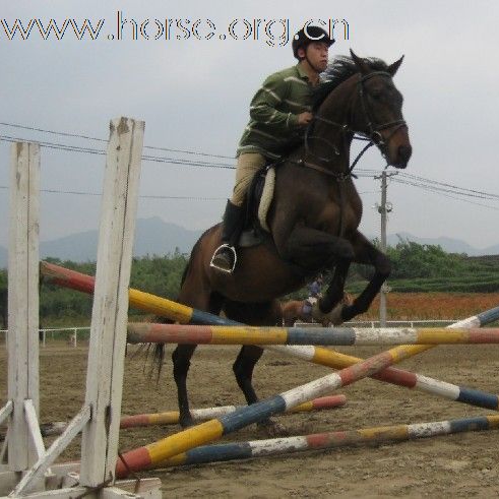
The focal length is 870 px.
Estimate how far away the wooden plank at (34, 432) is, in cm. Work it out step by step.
Endpoints: (27, 399), (40, 457)
True size ≈ 22.7 cm
Apparent size = sqrt((40 - 27)^2 + (457 - 399)^2) = 59 px
Depth = focal length * true size / apparent size = 870 * 22.7 / 59 = 334.7 cm
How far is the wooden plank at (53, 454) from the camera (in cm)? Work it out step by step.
Endpoints: (91, 406), (13, 497)
True size ≈ 41.5 cm
Apparent size = sqrt((91 - 13)^2 + (497 - 406)^2) = 120 px
Depth = focal length * true size / apparent size = 870 * 41.5 / 120 = 300.9 cm
